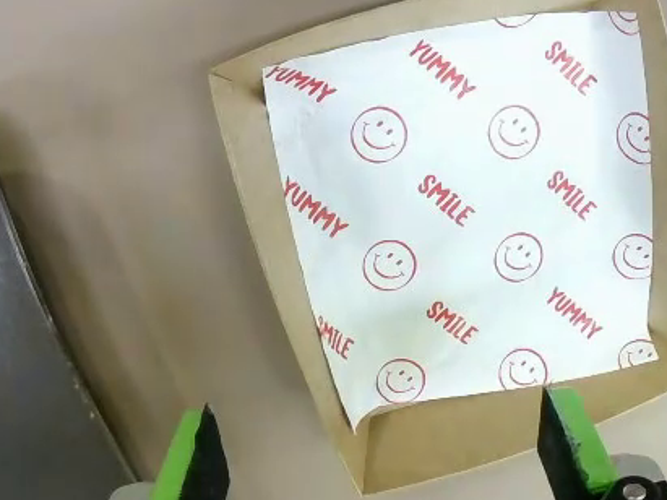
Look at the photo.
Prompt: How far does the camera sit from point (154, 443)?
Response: Close to 8.6 inches.

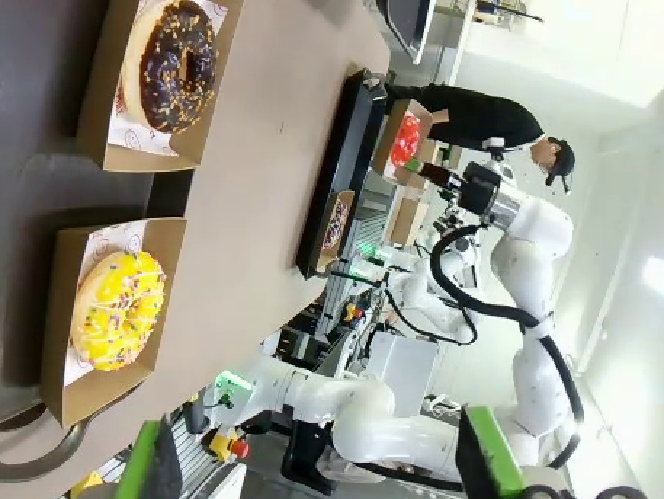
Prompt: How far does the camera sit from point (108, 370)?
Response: Close to 14.4 inches.

